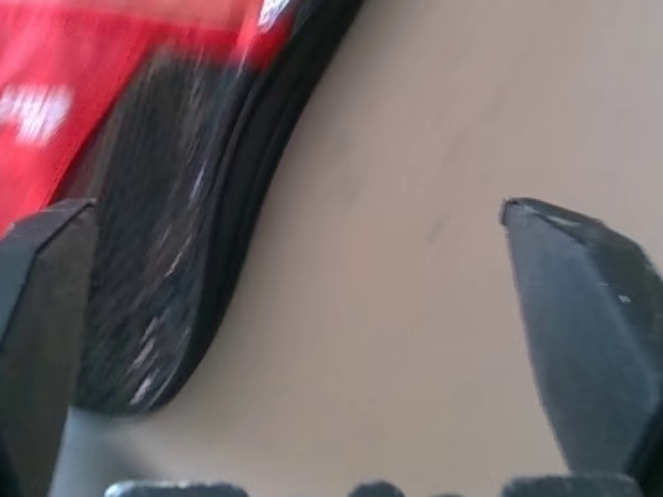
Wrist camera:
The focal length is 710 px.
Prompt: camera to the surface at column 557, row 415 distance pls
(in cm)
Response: 10.8

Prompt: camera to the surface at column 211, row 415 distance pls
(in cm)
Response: 23.2

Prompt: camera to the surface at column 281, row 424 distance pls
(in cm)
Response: 22.6

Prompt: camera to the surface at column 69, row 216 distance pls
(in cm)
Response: 10.9

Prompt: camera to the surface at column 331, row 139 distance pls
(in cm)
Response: 23.7

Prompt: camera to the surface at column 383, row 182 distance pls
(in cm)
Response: 23.1

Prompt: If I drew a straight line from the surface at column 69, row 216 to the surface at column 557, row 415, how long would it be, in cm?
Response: 8.0

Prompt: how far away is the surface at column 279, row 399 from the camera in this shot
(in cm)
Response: 22.7

